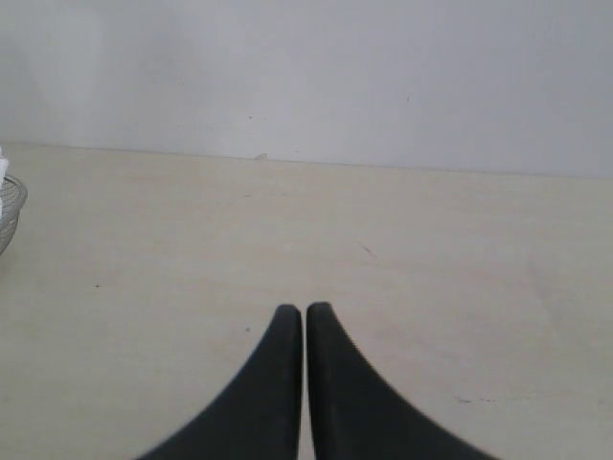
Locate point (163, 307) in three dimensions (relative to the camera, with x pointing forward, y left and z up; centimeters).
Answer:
(42.4, 12.7, -8.7)

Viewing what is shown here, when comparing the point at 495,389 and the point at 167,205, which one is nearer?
the point at 495,389

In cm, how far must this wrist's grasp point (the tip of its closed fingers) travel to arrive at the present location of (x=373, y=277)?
34.4

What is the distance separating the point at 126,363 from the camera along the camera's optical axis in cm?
36.6

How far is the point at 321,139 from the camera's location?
0.68m

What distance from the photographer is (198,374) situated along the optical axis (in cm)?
35.5

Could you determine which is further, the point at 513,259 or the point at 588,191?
the point at 588,191

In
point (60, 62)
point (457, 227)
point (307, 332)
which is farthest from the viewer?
point (60, 62)

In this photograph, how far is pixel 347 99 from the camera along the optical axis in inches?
25.11

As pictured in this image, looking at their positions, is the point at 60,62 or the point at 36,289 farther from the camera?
the point at 60,62

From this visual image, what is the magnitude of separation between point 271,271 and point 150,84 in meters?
0.38

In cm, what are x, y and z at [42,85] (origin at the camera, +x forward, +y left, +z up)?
(71.8, 39.5, 18.7)

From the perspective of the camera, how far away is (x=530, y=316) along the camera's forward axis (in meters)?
0.41

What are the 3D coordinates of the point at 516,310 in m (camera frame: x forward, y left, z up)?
(0.411, -0.183, -0.087)

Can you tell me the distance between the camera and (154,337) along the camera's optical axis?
39.1cm

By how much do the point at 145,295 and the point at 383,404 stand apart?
40.1 centimetres

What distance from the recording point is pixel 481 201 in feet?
1.93

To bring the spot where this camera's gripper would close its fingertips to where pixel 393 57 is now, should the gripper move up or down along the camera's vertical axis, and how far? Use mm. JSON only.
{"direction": "up", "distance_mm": 225}

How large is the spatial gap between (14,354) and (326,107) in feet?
1.49

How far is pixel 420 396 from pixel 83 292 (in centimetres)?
31.2

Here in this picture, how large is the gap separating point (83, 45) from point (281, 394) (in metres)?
0.72

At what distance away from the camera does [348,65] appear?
0.61 metres

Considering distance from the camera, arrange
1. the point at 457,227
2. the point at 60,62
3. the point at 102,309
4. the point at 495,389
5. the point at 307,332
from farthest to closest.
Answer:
the point at 60,62
the point at 457,227
the point at 102,309
the point at 495,389
the point at 307,332

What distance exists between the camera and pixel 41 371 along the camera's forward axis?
36.2 centimetres

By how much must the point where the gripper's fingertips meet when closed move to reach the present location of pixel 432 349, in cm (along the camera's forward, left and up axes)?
(25.4, -9.9, -7.6)

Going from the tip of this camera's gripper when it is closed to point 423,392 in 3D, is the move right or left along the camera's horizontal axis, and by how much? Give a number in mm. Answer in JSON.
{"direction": "right", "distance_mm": 83}

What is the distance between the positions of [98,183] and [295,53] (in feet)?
1.05
